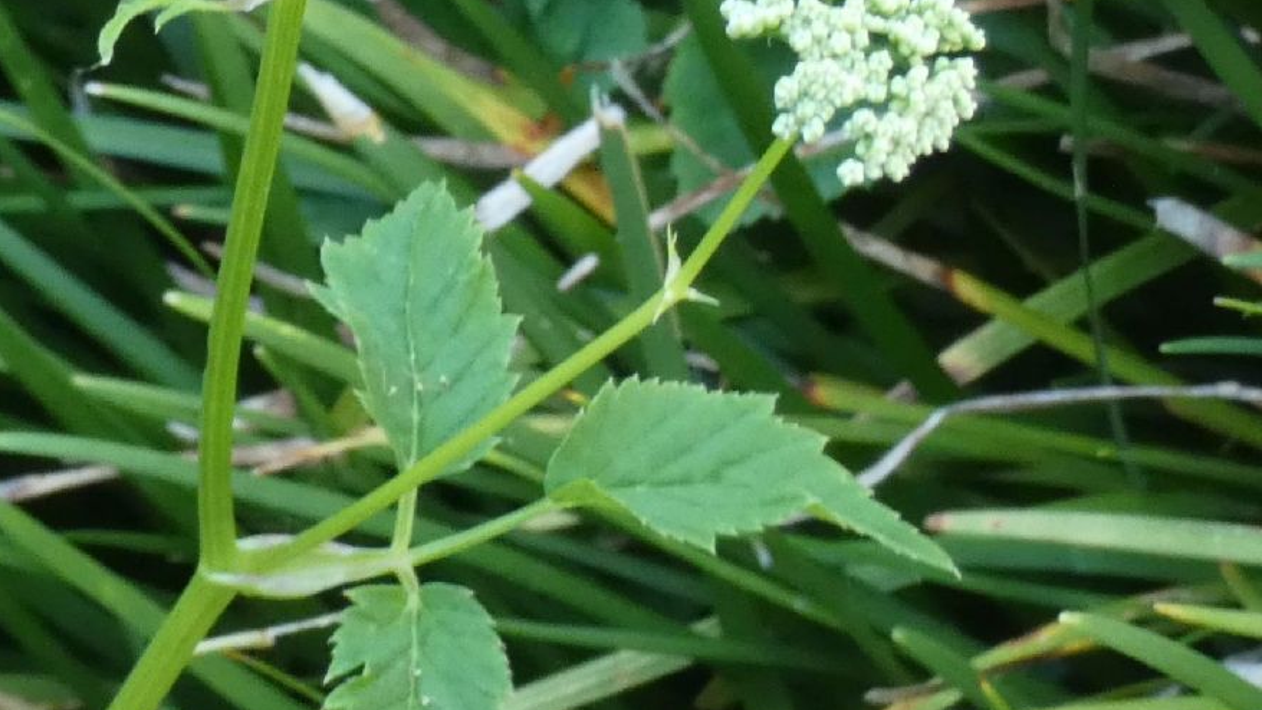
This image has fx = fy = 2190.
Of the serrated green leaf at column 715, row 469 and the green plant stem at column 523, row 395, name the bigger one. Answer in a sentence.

Taking the serrated green leaf at column 715, row 469 and the green plant stem at column 523, row 395 at their real sizes, the bigger is the green plant stem.

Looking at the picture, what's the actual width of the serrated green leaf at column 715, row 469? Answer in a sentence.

Measured across, the serrated green leaf at column 715, row 469 comes to 2.2cm.

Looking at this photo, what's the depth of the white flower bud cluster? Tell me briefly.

The white flower bud cluster sits 30.2cm from the camera.

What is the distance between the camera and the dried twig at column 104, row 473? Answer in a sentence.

The distance from the camera to the dried twig at column 104, row 473 is 43.8cm.

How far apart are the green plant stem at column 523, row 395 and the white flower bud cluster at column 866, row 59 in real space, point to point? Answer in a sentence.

The vector from the green plant stem at column 523, row 395 to the white flower bud cluster at column 866, row 59 has a length of 6.6cm.

